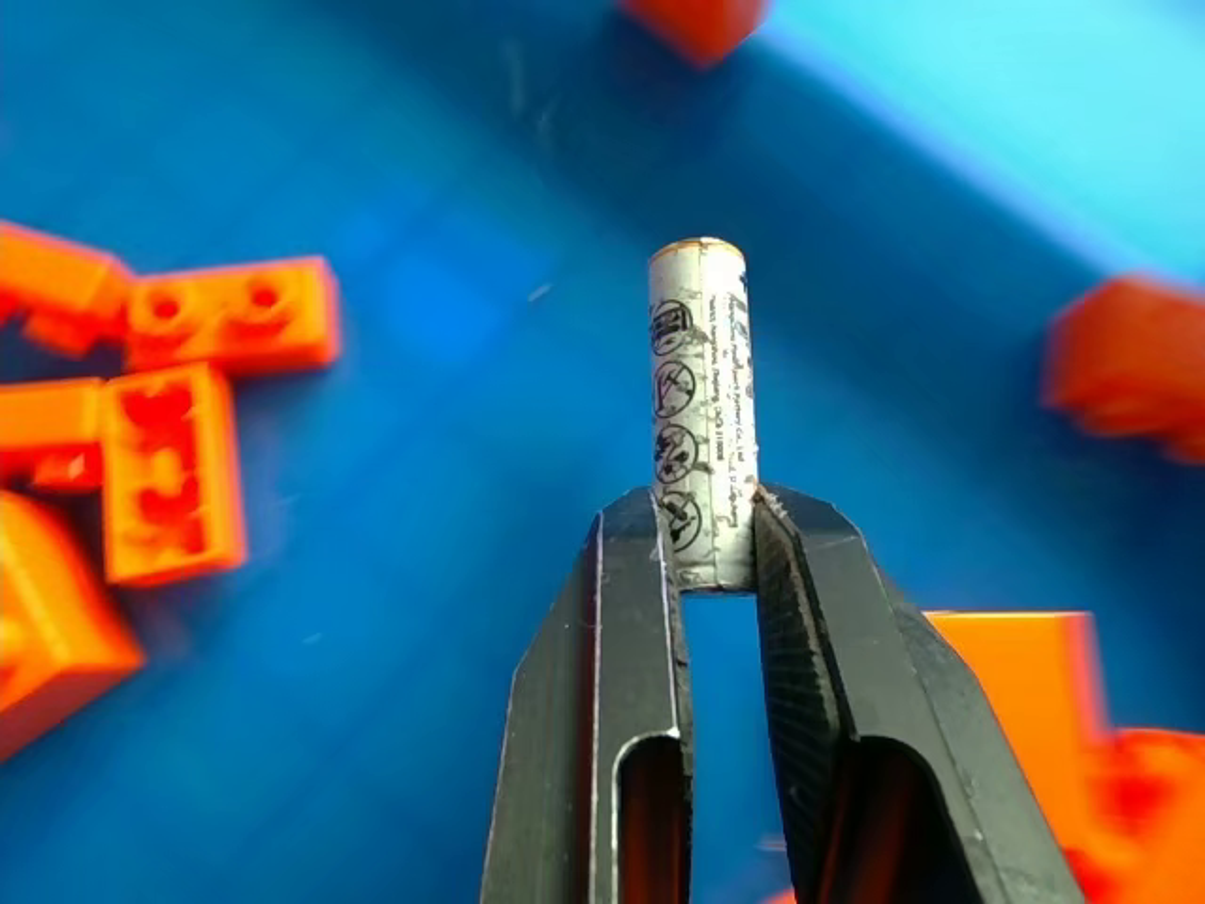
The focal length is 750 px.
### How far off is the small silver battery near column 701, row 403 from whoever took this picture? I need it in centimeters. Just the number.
10.0

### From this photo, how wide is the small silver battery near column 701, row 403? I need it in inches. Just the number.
0.5

